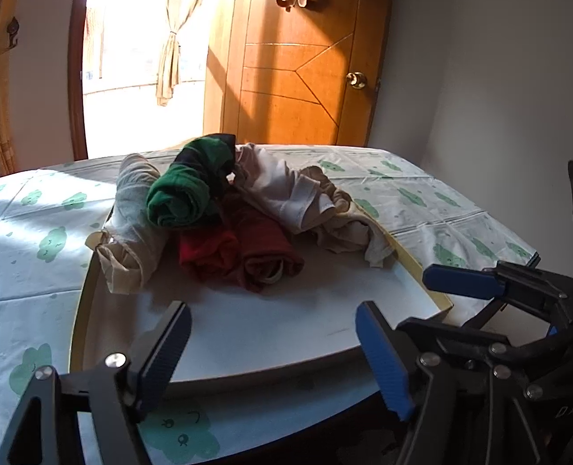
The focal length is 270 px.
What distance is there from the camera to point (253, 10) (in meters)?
0.957

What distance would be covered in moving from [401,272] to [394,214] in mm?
164

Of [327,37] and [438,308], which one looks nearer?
[438,308]

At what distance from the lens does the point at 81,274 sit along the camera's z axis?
211 mm

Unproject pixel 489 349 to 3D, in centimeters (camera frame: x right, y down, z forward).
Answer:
(8.0, 4.5, 7.7)

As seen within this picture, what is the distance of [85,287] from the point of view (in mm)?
177

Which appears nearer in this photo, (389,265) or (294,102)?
(389,265)

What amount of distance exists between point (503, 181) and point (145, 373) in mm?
1073

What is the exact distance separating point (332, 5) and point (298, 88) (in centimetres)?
40.0

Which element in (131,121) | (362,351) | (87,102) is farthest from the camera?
(131,121)

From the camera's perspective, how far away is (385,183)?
0.533 metres

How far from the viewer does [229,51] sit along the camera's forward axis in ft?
3.810

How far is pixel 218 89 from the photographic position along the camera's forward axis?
132.2 centimetres

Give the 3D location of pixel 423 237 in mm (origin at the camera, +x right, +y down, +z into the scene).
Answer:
(205, 7, 372)

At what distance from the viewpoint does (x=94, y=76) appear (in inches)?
68.10

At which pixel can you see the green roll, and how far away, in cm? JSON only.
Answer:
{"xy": [182, 198], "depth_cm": 19.8}

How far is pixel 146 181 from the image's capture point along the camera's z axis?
23.6 centimetres

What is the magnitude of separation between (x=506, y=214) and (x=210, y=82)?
1579 millimetres

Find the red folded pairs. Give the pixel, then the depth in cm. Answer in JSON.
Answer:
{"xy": [240, 251], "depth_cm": 23.0}

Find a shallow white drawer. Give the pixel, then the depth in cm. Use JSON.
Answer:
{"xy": [280, 331], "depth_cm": 20.7}
